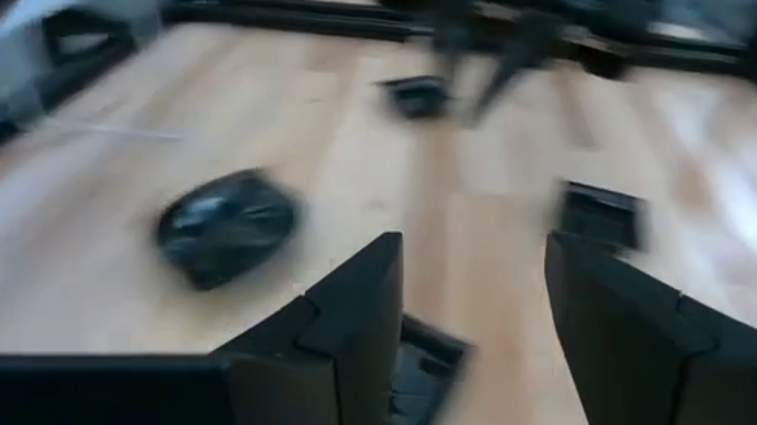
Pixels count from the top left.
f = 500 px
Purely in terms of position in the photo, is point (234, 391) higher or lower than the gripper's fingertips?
Lower
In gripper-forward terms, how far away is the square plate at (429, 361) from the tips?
10.9 cm
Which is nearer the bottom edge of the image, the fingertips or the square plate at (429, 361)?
The square plate at (429, 361)
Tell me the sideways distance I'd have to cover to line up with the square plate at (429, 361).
Left 1.2 cm
